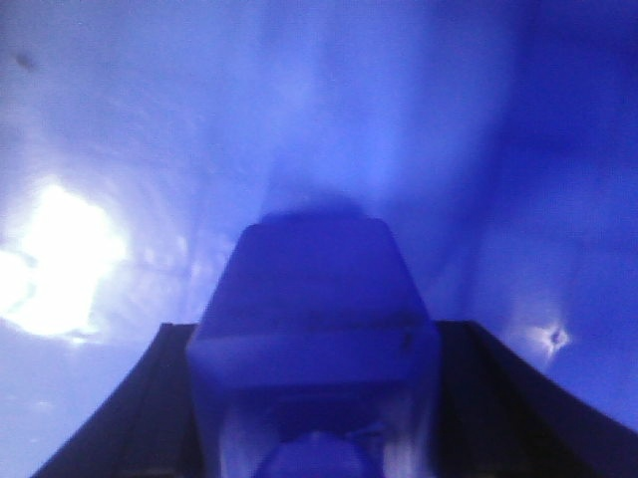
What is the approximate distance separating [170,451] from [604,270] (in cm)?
15.7

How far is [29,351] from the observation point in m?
0.16

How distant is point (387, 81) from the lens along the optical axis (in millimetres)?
157

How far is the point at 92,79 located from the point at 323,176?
2.97 inches

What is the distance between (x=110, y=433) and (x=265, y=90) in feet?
0.36

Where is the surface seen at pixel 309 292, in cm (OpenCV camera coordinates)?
(-0.2, 1.3, 8.9)

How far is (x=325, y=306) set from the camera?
85 millimetres

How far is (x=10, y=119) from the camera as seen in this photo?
0.15 meters

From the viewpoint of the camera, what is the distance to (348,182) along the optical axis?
0.531 ft

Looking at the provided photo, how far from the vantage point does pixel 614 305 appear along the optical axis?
173 millimetres

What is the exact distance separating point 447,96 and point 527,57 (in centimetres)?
2.8

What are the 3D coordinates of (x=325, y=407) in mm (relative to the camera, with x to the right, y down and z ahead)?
(1, 28, 75)

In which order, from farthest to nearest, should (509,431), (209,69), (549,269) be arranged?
(549,269)
(209,69)
(509,431)

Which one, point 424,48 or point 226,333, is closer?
point 226,333

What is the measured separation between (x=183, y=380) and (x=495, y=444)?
5.1cm

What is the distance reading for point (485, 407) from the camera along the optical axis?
8.0 cm

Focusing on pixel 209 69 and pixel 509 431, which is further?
pixel 209 69

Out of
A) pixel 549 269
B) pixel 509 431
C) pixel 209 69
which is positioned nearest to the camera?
pixel 509 431

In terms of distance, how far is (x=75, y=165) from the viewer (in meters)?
0.15

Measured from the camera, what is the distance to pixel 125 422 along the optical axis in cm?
7.6

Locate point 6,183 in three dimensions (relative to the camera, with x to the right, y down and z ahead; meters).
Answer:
(-0.095, -0.011, 0.150)
